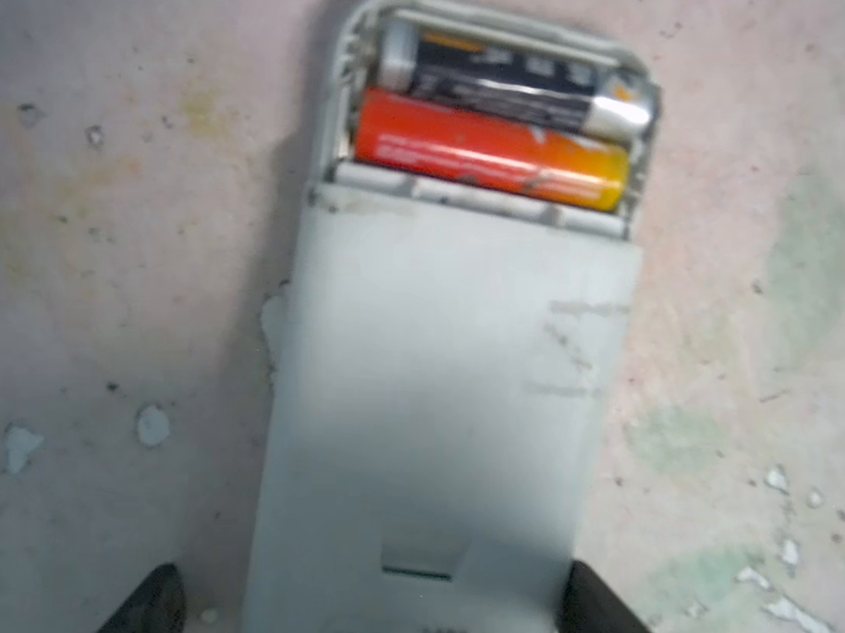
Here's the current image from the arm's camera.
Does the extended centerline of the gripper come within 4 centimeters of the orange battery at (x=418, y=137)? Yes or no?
no

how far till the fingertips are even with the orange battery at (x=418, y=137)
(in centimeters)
1.5 centimeters

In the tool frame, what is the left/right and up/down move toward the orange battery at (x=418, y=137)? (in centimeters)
right: 0.9 centimeters, then up: 7.2 centimeters

